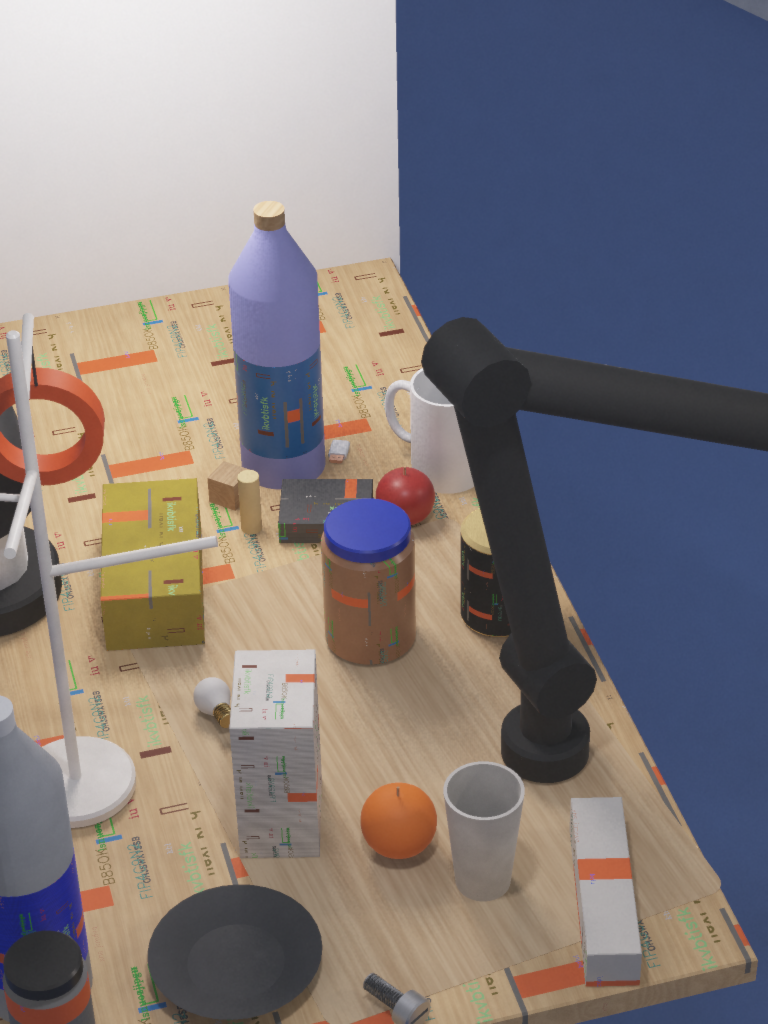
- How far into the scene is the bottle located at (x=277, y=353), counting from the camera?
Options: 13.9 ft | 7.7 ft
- 7.7 ft
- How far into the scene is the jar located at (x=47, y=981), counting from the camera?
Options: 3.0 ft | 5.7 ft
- 5.7 ft
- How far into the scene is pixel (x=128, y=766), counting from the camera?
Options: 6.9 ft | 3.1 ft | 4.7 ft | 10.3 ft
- 6.9 ft
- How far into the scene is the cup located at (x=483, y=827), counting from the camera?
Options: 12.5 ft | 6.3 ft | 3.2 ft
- 6.3 ft
